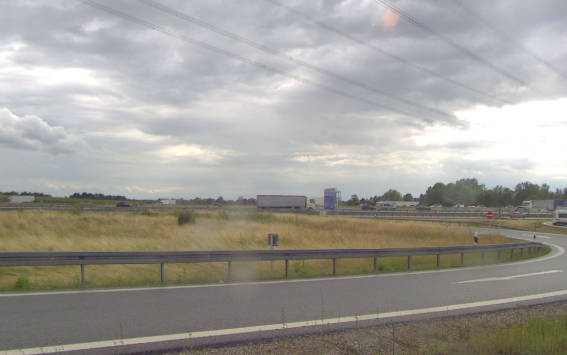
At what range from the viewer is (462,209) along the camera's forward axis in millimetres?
55022

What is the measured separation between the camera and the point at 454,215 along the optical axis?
55169mm

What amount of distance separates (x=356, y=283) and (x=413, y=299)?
2.87 metres

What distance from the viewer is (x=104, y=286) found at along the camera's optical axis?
34.0ft

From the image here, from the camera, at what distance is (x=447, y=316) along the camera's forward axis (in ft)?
25.1

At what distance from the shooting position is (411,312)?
311 inches

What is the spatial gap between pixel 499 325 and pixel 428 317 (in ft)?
4.11

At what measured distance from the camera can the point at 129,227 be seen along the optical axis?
3391 cm

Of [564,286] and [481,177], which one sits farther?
[481,177]

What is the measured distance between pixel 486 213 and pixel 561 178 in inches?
350

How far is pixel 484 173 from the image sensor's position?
5415 centimetres

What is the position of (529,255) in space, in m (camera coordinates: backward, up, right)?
(-23.33, -3.63, 11.69)

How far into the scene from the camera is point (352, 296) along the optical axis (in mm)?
9307

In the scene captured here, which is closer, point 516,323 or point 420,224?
point 516,323

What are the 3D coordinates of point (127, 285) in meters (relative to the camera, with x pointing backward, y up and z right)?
(-10.38, -2.31, -3.50)

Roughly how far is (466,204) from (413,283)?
46474 millimetres

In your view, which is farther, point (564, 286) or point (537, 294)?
point (564, 286)

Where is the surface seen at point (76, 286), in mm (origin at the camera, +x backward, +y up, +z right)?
(-9847, -2235, -4432)

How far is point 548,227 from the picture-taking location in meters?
54.7

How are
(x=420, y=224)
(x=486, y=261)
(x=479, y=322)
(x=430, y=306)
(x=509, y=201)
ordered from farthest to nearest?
(x=509, y=201), (x=420, y=224), (x=486, y=261), (x=430, y=306), (x=479, y=322)

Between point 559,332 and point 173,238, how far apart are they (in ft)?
75.4

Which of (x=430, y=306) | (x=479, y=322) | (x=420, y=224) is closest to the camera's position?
(x=479, y=322)

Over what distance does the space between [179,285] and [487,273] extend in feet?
30.3
